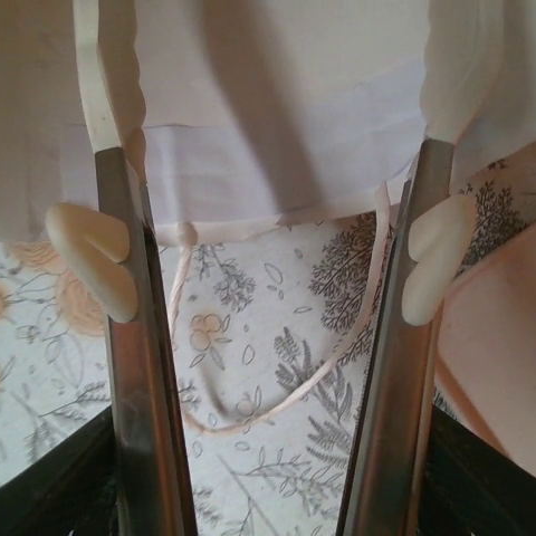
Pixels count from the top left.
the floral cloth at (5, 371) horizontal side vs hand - Left.
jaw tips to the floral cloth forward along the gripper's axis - 88 mm.
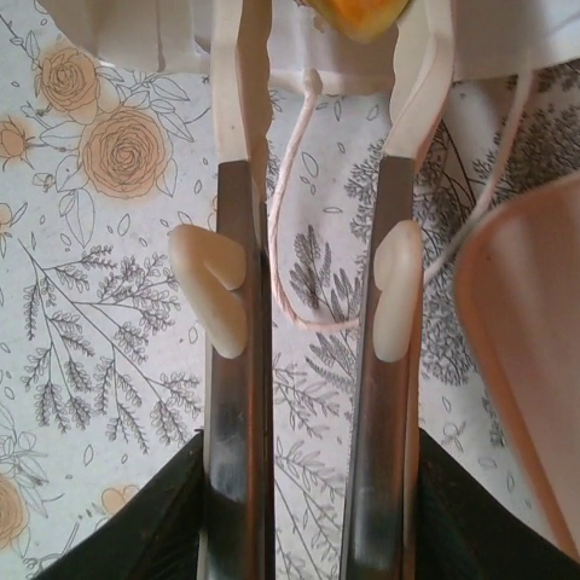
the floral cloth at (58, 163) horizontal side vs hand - Left.
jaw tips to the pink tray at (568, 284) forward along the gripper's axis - 91 mm.
